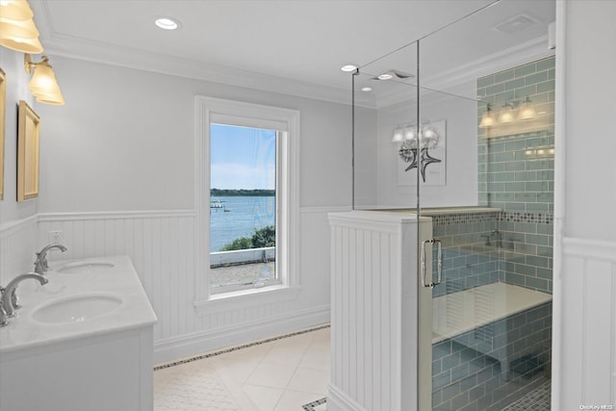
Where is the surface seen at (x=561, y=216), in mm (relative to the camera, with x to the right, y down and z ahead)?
(859, 36, 1167)

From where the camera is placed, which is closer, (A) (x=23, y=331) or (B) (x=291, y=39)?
(A) (x=23, y=331)

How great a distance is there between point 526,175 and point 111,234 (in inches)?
110

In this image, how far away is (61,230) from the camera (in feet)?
8.37

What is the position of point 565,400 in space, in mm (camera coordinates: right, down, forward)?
(867, 658, 1160)

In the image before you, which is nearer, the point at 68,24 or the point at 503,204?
the point at 503,204

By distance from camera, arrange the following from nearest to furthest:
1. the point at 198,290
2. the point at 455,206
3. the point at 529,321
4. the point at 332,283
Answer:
1. the point at 529,321
2. the point at 455,206
3. the point at 332,283
4. the point at 198,290

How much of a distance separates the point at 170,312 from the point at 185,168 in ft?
4.08

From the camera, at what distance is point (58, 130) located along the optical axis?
2.54 meters

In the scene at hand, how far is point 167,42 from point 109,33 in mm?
382

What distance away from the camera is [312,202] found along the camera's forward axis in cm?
370

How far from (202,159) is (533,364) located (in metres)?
2.72

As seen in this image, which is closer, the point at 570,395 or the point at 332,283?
the point at 570,395

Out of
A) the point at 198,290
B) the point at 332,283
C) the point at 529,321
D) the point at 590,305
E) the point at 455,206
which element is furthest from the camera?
the point at 198,290

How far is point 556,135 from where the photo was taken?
46.3 inches

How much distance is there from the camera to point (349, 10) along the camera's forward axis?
2.11 m

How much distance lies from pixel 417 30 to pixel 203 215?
225cm

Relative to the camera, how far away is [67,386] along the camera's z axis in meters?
1.13

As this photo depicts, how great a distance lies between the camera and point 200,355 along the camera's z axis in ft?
9.87

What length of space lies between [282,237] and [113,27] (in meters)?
2.27

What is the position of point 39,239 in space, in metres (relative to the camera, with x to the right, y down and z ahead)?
(-1.93, 0.24, 2.47)

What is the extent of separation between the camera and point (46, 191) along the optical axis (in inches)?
98.7

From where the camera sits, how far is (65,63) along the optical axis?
2.56 meters
